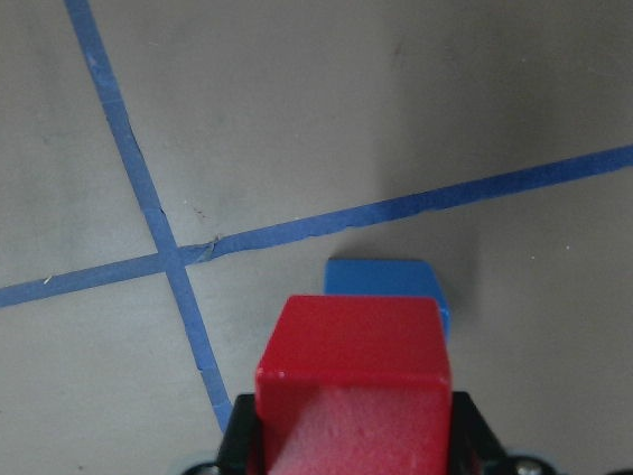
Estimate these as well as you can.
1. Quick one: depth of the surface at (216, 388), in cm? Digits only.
27.1
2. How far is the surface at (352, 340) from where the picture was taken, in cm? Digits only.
14.1
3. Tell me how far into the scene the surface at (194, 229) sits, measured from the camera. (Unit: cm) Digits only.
24.3
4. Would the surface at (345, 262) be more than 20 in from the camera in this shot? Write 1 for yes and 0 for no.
0
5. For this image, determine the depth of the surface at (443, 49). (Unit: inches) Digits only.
8.3
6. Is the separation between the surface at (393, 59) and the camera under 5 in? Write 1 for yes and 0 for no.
0
